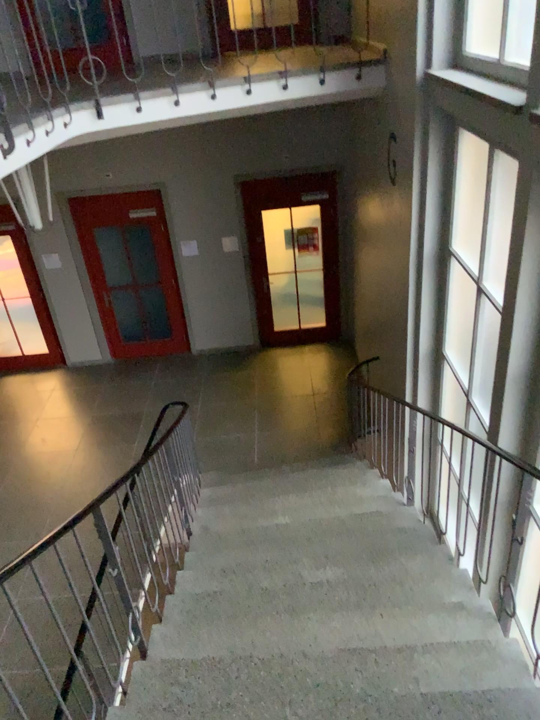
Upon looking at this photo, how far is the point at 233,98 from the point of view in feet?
15.0

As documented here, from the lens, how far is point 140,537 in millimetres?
2969

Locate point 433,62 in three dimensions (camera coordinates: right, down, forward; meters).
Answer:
(1.01, -1.78, 3.66)

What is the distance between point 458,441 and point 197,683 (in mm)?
1853

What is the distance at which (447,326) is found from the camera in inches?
173

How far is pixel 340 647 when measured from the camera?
2.57 meters

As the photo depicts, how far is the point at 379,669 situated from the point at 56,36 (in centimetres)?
401

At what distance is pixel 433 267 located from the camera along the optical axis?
14.4ft

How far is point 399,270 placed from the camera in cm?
478

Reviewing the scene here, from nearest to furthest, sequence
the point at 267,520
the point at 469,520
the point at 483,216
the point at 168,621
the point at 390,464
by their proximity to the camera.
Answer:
the point at 168,621
the point at 469,520
the point at 483,216
the point at 267,520
the point at 390,464

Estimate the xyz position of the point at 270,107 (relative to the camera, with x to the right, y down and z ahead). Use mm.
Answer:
(10, -1920, 4660)

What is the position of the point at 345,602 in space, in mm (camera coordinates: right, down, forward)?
(385, 1246, 2971)

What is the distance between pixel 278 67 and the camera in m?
4.54

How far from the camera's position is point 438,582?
313 cm

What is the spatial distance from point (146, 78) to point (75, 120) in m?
0.66

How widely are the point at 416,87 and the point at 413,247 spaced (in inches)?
44.1

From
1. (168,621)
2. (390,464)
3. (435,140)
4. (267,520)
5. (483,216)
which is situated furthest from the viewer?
(390,464)

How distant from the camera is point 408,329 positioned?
4.73 meters

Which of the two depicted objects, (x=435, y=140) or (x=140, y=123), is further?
(x=140, y=123)

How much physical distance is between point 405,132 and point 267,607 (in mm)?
3212

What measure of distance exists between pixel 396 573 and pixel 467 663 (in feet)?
2.89

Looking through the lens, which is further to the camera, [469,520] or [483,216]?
[483,216]
